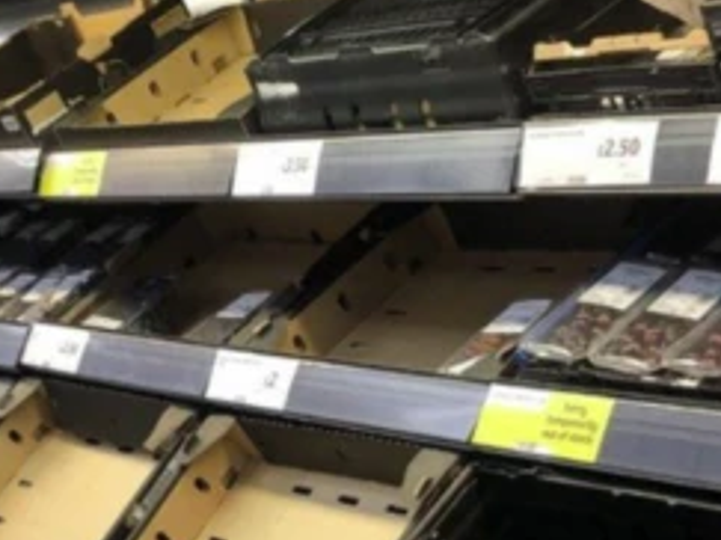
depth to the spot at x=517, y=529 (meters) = 1.65
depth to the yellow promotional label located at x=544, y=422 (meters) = 1.50
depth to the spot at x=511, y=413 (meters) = 1.53
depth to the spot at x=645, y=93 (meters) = 1.43
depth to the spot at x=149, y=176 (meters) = 1.85
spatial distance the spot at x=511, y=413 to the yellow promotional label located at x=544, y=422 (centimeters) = 3
